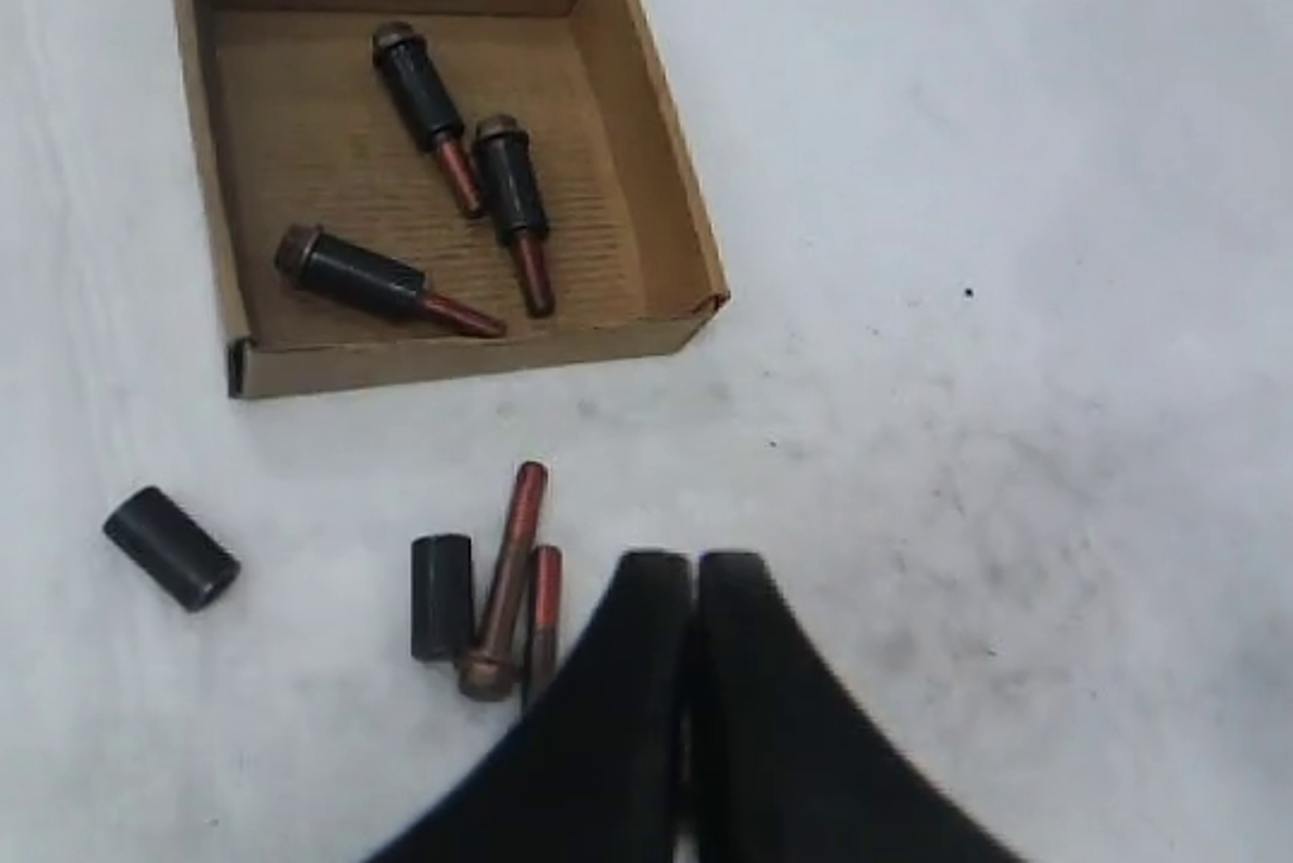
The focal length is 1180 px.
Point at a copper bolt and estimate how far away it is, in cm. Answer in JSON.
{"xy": [491, 674], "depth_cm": 33.4}
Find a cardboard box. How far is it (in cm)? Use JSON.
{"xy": [527, 13], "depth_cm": 46.0}
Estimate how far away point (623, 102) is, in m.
0.438
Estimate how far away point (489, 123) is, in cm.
41.5
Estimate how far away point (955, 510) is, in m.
0.432
